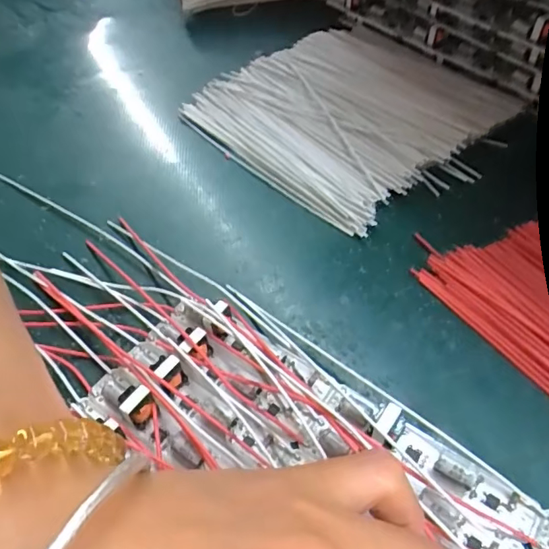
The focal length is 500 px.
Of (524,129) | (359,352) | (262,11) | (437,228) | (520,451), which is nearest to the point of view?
(520,451)

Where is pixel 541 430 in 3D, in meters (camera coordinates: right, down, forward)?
(0.094, 0.055, 0.176)

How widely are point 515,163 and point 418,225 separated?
81mm

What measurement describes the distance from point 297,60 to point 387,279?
166 mm

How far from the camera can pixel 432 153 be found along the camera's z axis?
25.7 centimetres

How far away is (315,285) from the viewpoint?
8.73 inches

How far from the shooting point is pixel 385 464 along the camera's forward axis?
0.445 feet

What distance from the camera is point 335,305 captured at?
213 millimetres

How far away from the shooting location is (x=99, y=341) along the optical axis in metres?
0.201

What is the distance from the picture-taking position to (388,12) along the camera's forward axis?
322mm

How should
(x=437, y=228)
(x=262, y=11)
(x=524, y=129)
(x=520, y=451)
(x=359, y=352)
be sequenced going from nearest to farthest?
(x=520, y=451), (x=359, y=352), (x=437, y=228), (x=524, y=129), (x=262, y=11)

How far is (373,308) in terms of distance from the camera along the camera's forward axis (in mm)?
212

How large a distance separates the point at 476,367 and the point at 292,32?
0.801ft

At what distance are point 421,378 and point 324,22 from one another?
256 mm

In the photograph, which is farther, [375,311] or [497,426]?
[375,311]

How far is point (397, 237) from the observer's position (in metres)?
0.232

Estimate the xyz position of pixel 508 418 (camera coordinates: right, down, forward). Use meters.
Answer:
(0.084, 0.051, 0.179)

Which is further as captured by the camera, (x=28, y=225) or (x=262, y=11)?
(x=262, y=11)

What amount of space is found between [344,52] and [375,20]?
0.033 meters

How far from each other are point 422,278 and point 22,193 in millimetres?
210

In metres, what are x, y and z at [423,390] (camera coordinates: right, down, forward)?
(0.056, 0.044, 0.188)

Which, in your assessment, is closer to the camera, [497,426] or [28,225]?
[497,426]

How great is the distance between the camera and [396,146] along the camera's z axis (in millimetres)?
260
